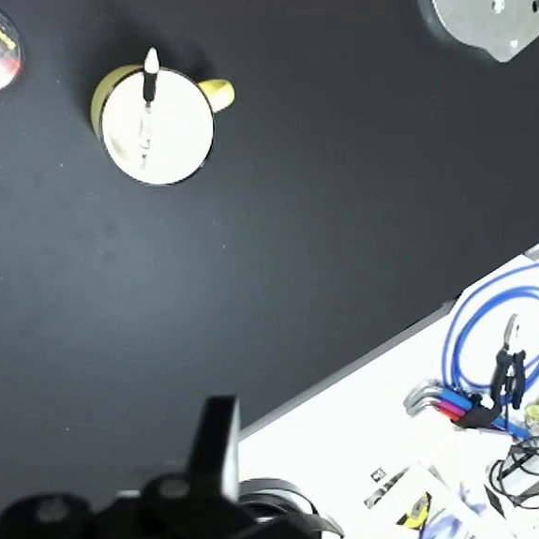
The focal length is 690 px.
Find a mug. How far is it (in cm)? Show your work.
Pixel: (156, 134)
Edge pixels: (146, 183), (169, 69)
Span in pixels = √((169 − 146)² + (183 − 69)²) = 116 px
Real span ≈ 9.5 cm
Depth = focal length × real span ÷ span in pixels = 690 × 9.5 ÷ 116 = 56.5 cm
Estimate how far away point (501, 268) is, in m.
0.93
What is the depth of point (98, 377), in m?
0.73
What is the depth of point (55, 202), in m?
0.64
